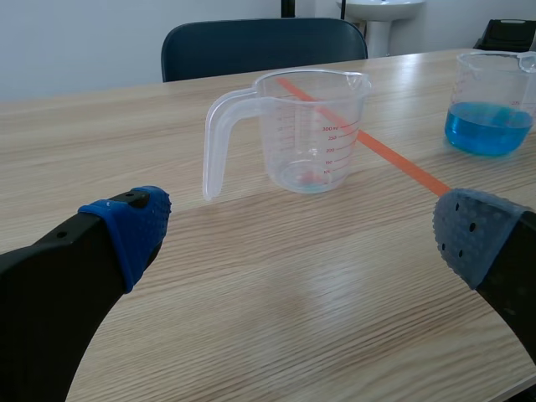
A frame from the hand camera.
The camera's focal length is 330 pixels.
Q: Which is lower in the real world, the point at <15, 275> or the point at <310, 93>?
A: the point at <310, 93>
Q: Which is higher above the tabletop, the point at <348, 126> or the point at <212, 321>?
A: the point at <348, 126>
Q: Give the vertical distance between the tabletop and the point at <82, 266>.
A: 10.9 centimetres
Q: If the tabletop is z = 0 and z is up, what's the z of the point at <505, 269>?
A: 10.3 centimetres
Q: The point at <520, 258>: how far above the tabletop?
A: 10.8 centimetres
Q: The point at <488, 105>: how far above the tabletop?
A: 5.4 centimetres
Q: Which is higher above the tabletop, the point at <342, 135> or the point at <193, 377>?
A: the point at <342, 135>
